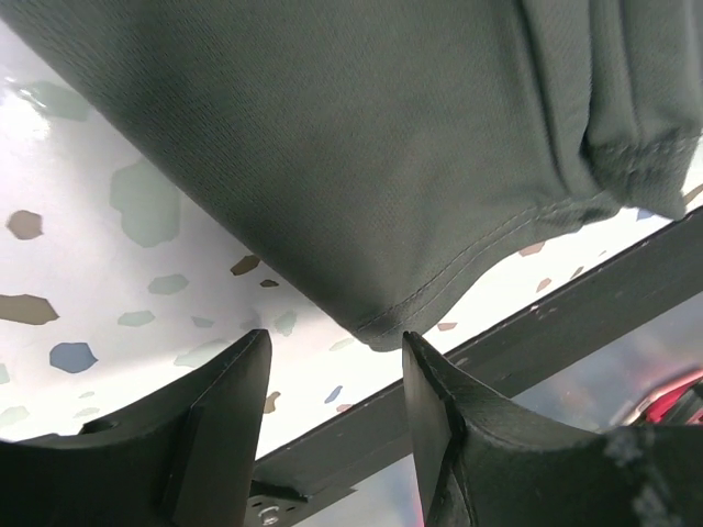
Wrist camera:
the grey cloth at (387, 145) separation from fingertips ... 7 centimetres.
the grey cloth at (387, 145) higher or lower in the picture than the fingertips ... Higher.
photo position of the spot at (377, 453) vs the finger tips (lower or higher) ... Lower.
